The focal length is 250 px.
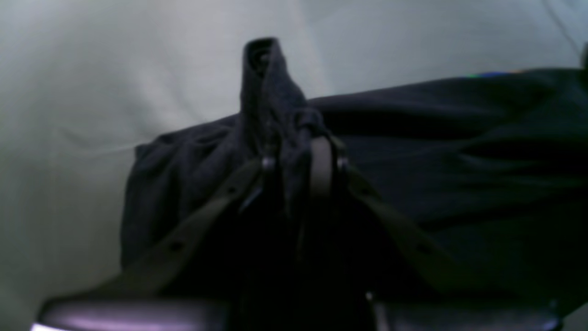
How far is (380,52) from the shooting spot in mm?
225

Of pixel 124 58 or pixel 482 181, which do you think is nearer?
pixel 482 181

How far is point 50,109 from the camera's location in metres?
0.226

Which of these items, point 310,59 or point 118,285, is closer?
point 118,285

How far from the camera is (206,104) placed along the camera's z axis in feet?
0.720

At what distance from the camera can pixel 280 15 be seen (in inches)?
9.81

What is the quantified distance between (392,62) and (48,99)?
0.320 metres

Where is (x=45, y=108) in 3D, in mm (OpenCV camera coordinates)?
(-235, -55, 227)

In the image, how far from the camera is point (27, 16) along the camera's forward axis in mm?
264

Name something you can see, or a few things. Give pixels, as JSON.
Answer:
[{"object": "dark fabric", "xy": [276, 105]}]

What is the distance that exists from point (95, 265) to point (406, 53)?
1.002 feet

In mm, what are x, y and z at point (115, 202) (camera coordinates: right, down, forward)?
(-145, 27, 196)

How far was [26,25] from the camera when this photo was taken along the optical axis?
0.260 m

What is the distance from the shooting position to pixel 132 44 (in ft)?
0.800

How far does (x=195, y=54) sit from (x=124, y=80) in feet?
0.228

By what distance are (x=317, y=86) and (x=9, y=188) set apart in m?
0.276

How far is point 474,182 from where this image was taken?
0.160 m

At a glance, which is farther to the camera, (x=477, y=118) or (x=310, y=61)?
(x=310, y=61)
